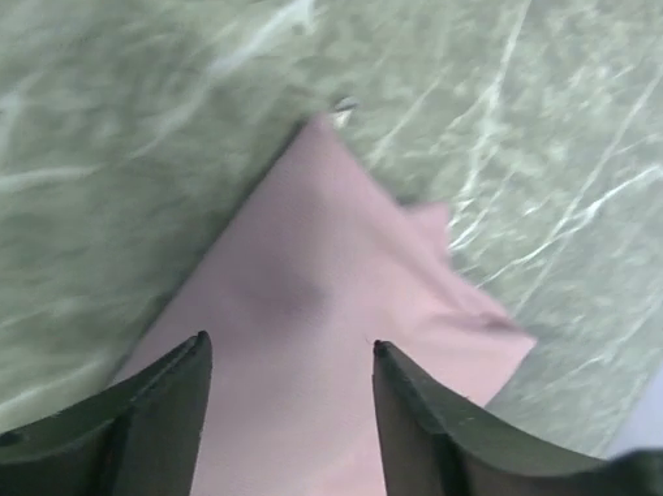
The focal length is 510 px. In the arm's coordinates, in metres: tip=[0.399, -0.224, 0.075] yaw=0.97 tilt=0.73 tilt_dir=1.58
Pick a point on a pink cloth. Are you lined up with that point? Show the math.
Pink cloth: pixel (322, 271)
Where the gripper would land if it went straight down: (203, 275)
Offset right in the picture: about 0.047 m
Offset up in the picture: about -0.007 m
Picture right, in the arm's axes = (cos(yaw), sin(yaw)) = (cos(0.97), sin(0.97)) = (0.565, 0.825)
Picture up, in the arm's axes = (-sin(yaw), cos(yaw)) = (-0.825, 0.565)
Move = offset right * picture right + offset up * picture up = 0.047 * (0.565, 0.825) + (-0.007) * (-0.825, 0.565) = (0.032, 0.035) m
New position = tip + move = (0.399, -0.224) + (0.032, 0.035) = (0.431, -0.189) m
Distance to move = sqrt(0.032^2 + 0.035^2) = 0.047 m
Lined up (within 0.02 m)? 0.047 >= 0.02, so no
